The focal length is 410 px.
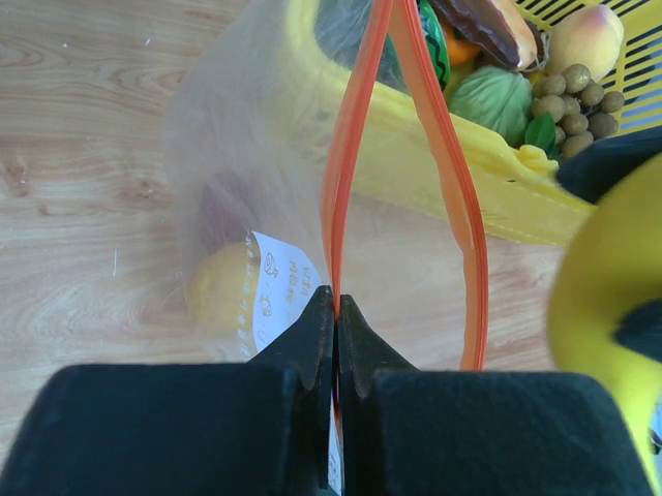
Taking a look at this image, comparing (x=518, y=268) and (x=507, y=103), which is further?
(x=518, y=268)

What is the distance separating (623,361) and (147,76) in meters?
0.401

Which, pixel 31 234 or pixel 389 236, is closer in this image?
pixel 31 234

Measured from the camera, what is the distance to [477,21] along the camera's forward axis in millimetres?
400

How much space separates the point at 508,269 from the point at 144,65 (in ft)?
1.577

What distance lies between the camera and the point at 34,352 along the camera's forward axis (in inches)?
12.38

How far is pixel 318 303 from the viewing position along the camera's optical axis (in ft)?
0.420

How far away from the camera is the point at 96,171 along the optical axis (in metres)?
0.339

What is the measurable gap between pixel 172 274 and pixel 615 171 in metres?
0.345

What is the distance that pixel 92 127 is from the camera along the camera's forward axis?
339mm

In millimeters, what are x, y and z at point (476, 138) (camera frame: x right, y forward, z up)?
(69, 199, 56)

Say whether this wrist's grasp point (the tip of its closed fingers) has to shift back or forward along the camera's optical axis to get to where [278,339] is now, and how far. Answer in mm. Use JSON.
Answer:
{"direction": "back", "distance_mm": 53}

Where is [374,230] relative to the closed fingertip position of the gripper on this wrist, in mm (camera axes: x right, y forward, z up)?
(43, 304, 42)

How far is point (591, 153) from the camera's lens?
0.297ft

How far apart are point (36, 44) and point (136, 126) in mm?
93

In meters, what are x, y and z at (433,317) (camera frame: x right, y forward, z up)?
(0.115, 0.483, -0.079)

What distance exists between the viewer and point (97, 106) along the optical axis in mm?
342

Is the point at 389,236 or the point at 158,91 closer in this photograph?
the point at 158,91

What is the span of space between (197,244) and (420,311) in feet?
0.859

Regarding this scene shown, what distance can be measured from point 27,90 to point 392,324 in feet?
1.316

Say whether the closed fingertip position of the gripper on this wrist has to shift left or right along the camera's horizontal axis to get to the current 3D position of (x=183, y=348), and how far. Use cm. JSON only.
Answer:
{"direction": "left", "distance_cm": 13.7}

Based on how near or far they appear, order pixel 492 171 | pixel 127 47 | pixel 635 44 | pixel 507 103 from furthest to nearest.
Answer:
pixel 635 44
pixel 507 103
pixel 127 47
pixel 492 171

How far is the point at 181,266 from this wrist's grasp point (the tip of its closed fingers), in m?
0.257

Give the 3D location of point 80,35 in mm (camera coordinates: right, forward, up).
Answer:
(-218, 338, 183)

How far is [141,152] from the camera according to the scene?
1.163 ft

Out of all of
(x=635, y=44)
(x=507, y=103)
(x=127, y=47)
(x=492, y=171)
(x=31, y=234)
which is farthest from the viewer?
(x=635, y=44)

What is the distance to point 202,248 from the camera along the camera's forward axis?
0.358 m
